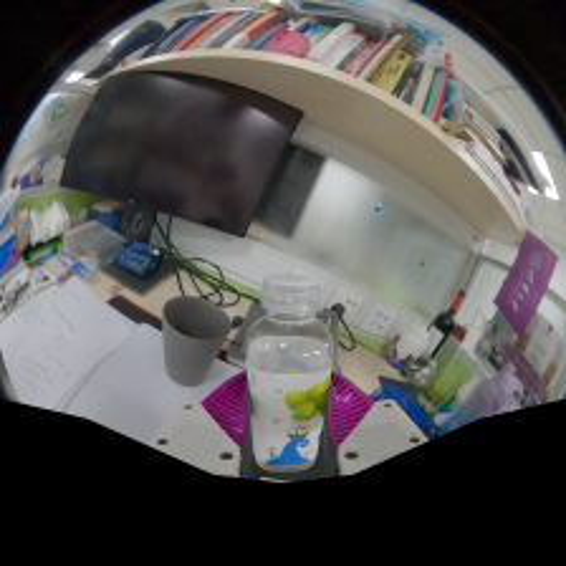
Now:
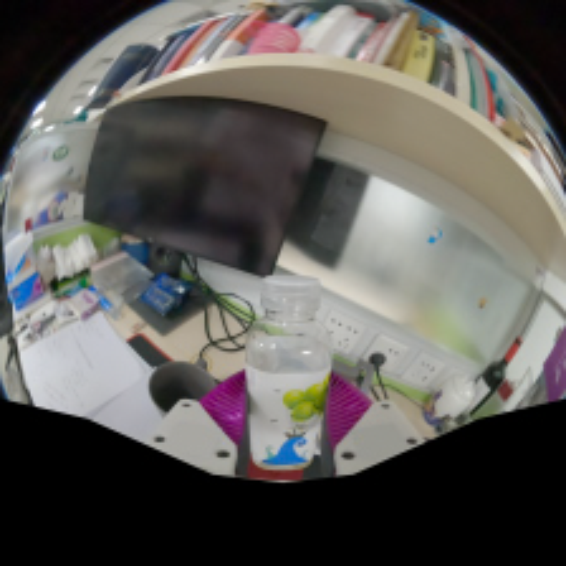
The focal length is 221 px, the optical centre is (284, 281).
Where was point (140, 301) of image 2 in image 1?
[114, 266]
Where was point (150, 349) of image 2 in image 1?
[132, 308]
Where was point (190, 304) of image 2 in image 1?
[162, 268]
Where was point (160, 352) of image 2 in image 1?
[143, 310]
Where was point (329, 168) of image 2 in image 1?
[293, 149]
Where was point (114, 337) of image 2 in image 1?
[94, 298]
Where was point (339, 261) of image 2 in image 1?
[301, 224]
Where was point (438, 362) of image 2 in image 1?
[389, 311]
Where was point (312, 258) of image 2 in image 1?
[277, 223]
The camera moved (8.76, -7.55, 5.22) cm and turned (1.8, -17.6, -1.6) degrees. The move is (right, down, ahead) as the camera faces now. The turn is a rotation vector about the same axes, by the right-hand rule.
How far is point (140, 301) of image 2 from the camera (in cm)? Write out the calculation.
Match in image 1: (114, 266)
Lens distortion: too large to triangulate
Depth by eye ~ 44.3 cm
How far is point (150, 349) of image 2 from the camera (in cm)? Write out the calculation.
Match in image 1: (132, 308)
Lens distortion: too large to triangulate
Depth by eye ~ 35.0 cm
